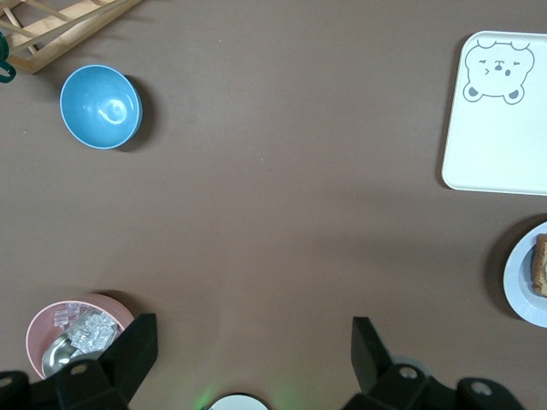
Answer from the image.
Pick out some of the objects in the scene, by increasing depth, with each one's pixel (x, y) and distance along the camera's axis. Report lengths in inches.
wooden rack: [32, 47], 22.4 in
blue bowl: [100, 107], 22.7 in
white bear tray: [497, 141], 23.0 in
metal scoop: [58, 354], 23.9 in
white plate: [520, 294], 24.0 in
pink bowl: [41, 332], 24.1 in

